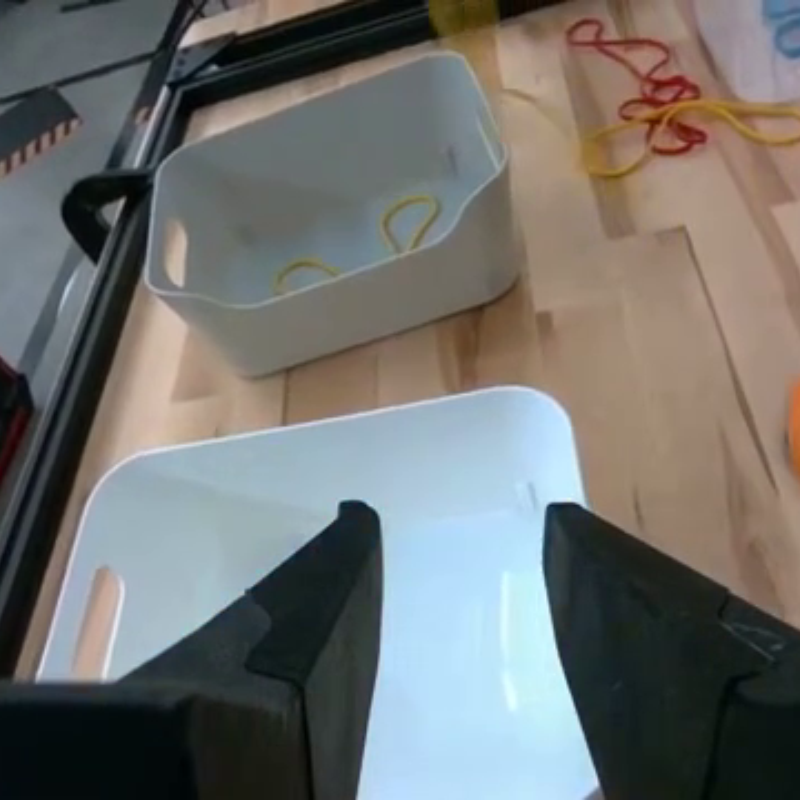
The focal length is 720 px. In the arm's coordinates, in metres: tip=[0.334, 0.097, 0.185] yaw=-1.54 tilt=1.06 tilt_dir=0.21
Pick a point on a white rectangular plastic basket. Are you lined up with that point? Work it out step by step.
White rectangular plastic basket: at (450, 556)
Where the gripper would land, going straight down: (595, 791)
Offset right in the picture ≈ -0.046 m
Offset up in the picture ≈ 0.094 m
Picture right, in the arm's axes = (cos(yaw), sin(yaw)) = (cos(-1.54), sin(-1.54)) = (0.031, -1.000)
Picture up, in the arm's axes = (-sin(yaw), cos(yaw)) = (1.000, 0.031)
Move = offset right × picture right + offset up × picture up = -0.046 × (0.031, -1.000) + 0.094 × (1.000, 0.031) = (0.093, 0.049) m
Target = tip + move = (0.334, 0.097) + (0.093, 0.049) = (0.427, 0.146) m
Length of the move = √(0.093² + 0.049²) = 0.105 m
Lined up (within 0.02 m)? 0.105 ≥ 0.02, so no
